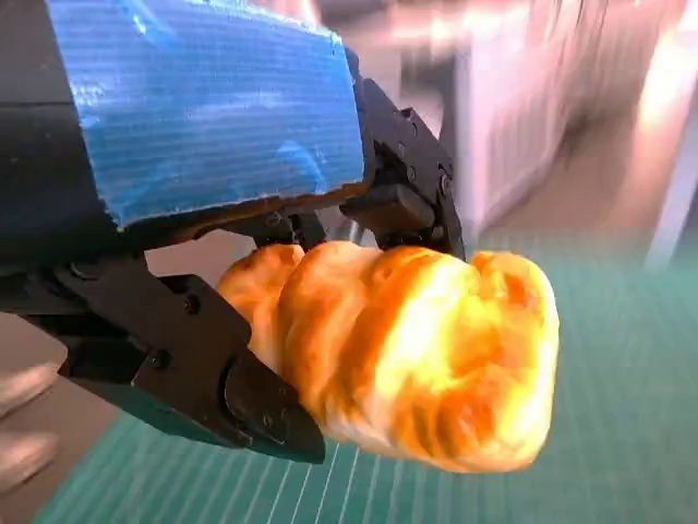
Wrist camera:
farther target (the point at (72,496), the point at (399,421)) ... The point at (72,496)
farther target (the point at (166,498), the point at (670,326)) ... The point at (670,326)
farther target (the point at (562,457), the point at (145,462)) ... The point at (145,462)
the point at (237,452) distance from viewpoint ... 197 mm
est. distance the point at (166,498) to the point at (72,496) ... 47 mm
